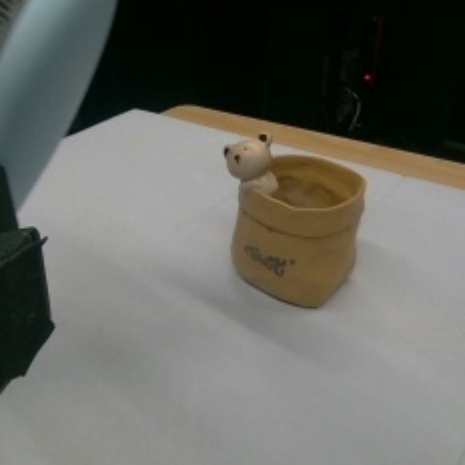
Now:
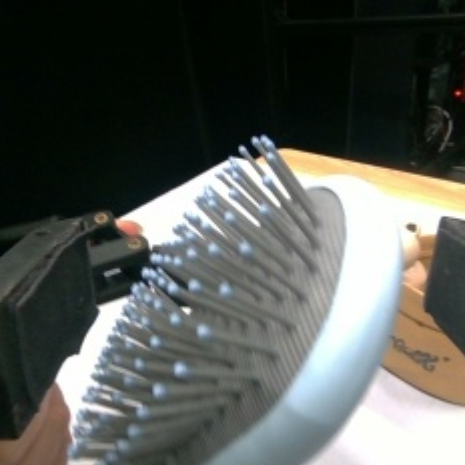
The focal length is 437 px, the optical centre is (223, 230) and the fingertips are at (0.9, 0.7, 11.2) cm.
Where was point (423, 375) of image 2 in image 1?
[275, 281]
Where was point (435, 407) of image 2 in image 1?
[284, 312]
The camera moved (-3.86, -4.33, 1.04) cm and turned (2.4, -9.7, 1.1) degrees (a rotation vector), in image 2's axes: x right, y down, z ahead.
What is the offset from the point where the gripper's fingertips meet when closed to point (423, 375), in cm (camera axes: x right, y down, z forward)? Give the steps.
Match in image 1: (275, 281)
Lens distortion: small
Corrected for the turn = (275, 281) rotated by (-2.4, 9.7, -1.1) degrees = (354, 300)
Parallax in y = 300 - 375 = -75 px
Pixels from centre = 300 - 230 = 70 px
Depth = (focal length * move down - pixels from centre * move ahead) / parallax = (437 * (-4.33) - 70 * 1.04) / (-75) = (-1892.21 - 72.8) / (-75) = -1965.01 / (-75) = 26.2 cm
Right of the camera ~ 12.1 cm
Down from the camera ~ 8.8 cm
From the fingertips = (right, down, depth) - fingertips = (12.1, 8.8, 26.2) - (0.9, 0.7, 11.2) = (11.2, 8.1, 15.0) cm
Between the fingers? no
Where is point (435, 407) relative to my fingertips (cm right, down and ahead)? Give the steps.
Match in image 1: (284, 312)
Lens distortion: small
Corrected for the turn = (284, 312) rotated by (-2.4, 9.7, -1.1) degrees = (365, 333)
Parallax in y = 333 - 407 = -74 px
Pixels from centre = 333 - 230 = 103 px
Depth = (focal length * move down - pixels from centre * move ahead) / parallax = (437 * (-4.33) - 103 * 1.04) / (-74) = (-1892.21 - 107.12) / (-74) = -1999.33 / (-74) = 27.0 cm
Right of the camera ~ 13.2 cm
Down from the camera ~ 11.1 cm
From the fingertips = (right, down, depth) - fingertips = (13.2, 11.1, 27.0) - (0.9, 0.7, 11.2) = (12.3, 10.4, 15.8) cm
Between the fingers? no
